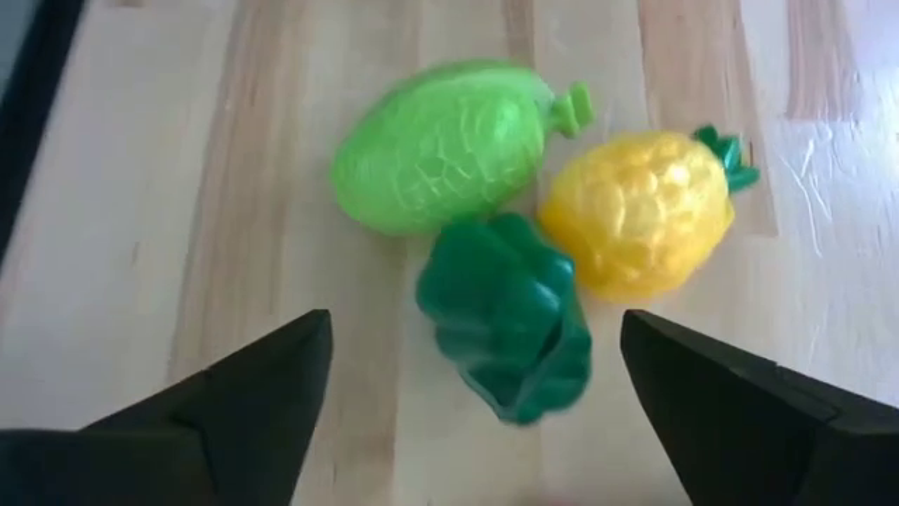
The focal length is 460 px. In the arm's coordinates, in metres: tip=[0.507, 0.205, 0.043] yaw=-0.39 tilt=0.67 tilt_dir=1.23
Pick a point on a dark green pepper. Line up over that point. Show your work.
Dark green pepper: at (497, 297)
Going straight down, the gripper lands at: (489, 329)
Gap right in the image ≈ 0.003 m
Gap up in the image ≈ 0.007 m
Image right, in the arm's axes = (cos(yaw), sin(yaw)) = (cos(-0.39), sin(-0.39)) = (0.925, -0.380)
Image up, in the arm's axes = (-sin(yaw), cos(yaw)) = (0.380, 0.925)
Move = gap right × image right + gap up × image up = 0.003 × (0.925, -0.380) + 0.007 × (0.380, 0.925) = (0.005, 0.005) m
Target = tip + move = (0.507, 0.205) + (0.005, 0.005) = (0.512, 0.210) m
Distance to move = √(0.005² + 0.005²) = 0.007 m
Already lined up (within 0.02 m)? 0.007 < 0.02, so yes
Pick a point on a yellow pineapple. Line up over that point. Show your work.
Yellow pineapple: at (638, 210)
Going straight down, the gripper lands at: (489, 329)
Gap right in the image ≈ 0.040 m
Gap up in the image ≈ 0.031 m
Image right, in the arm's axes = (cos(yaw), sin(yaw)) = (cos(-0.39), sin(-0.39)) = (0.925, -0.380)
Image up, in the arm's axes = (-sin(yaw), cos(yaw)) = (0.380, 0.925)
Move = gap right × image right + gap up × image up = 0.040 × (0.925, -0.380) + 0.031 × (0.380, 0.925) = (0.049, 0.013) m
Target = tip + move = (0.507, 0.205) + (0.049, 0.013) = (0.556, 0.218) m
Distance to move = √(0.049² + 0.013²) = 0.051 m
Already lined up (within 0.02 m)? 0.051 ≥ 0.02, so no
